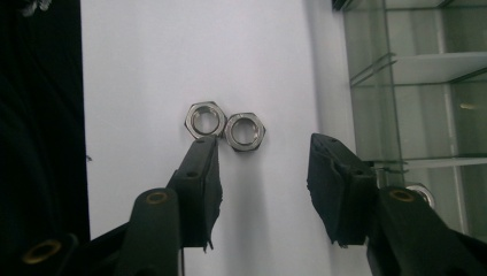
Query: Not the length, the width: how wide is the nut @ (240,146) (cm)? Tell me briefly.
Result: Maybe 2.2 cm.
Query: What's the z-distance of the nut @ (240,146) from the camera (cm)? Tell me briefly.
Result: About 13.5 cm from the camera.
